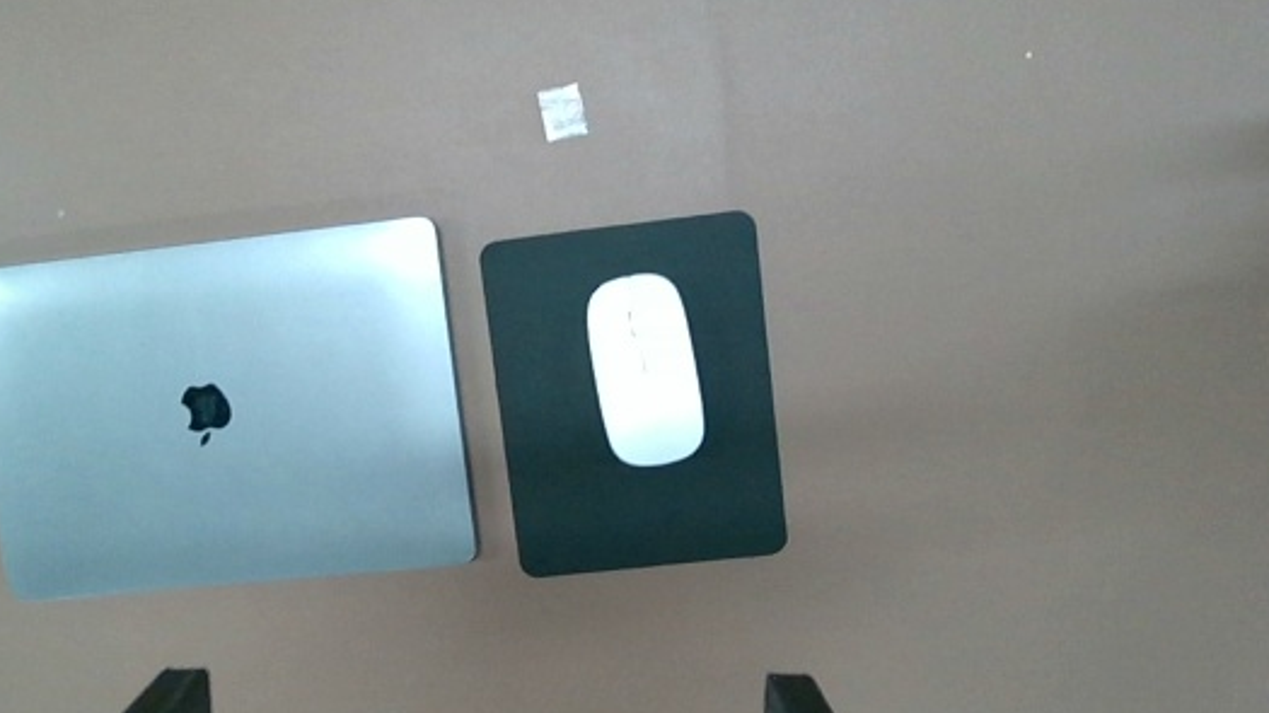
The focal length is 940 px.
A gripper sweeps horizontally across the image from the left edge to the right edge. Which does it pass first, the closed silver laptop or the white mouse? Answer: The closed silver laptop
To keep the closed silver laptop in view, which half of the photo should you cover, the left or right? Answer: Right
